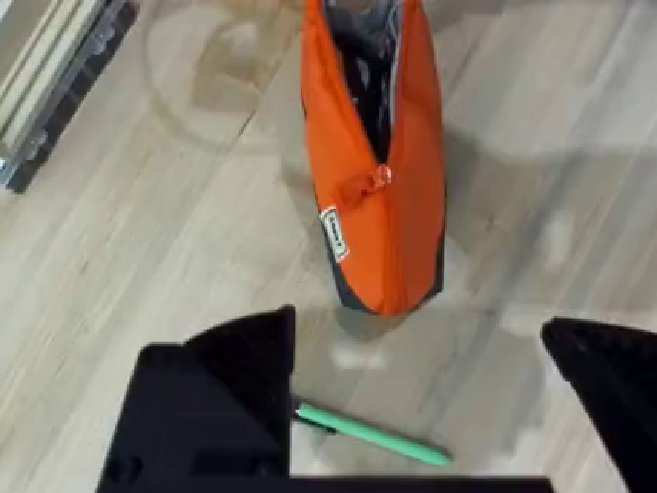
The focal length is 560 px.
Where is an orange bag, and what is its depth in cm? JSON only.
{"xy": [372, 106], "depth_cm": 40.7}
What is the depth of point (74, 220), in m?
0.469
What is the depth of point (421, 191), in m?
0.370
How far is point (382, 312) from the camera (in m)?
0.383
